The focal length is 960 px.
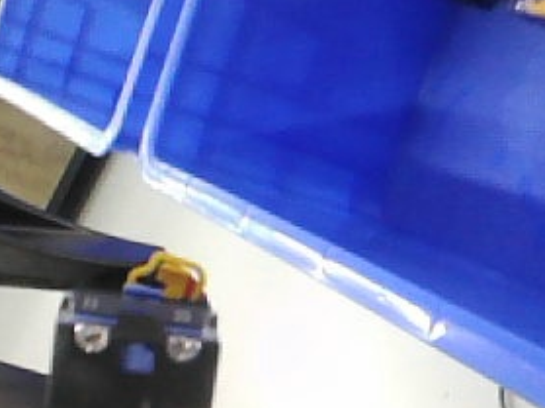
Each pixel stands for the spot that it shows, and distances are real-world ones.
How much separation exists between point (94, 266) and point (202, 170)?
1.114 feet

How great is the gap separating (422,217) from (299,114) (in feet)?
0.31

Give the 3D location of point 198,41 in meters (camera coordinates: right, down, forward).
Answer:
(-0.040, -0.087, 0.527)

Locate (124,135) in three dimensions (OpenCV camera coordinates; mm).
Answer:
(-90, -42, 587)

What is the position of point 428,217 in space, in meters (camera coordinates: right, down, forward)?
(0.089, 0.008, 0.562)

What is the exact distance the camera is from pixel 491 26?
1.846 feet

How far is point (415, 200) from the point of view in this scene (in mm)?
576

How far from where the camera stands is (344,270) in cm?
34.5

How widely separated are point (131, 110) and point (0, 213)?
36.2 centimetres

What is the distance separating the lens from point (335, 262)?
351 millimetres

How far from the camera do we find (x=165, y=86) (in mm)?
525

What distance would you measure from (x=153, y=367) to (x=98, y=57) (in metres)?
0.84

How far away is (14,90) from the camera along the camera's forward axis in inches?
32.04

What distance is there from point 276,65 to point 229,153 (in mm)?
56

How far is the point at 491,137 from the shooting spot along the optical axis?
0.54m

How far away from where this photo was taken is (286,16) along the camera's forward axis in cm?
54.8

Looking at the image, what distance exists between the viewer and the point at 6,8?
3.067ft
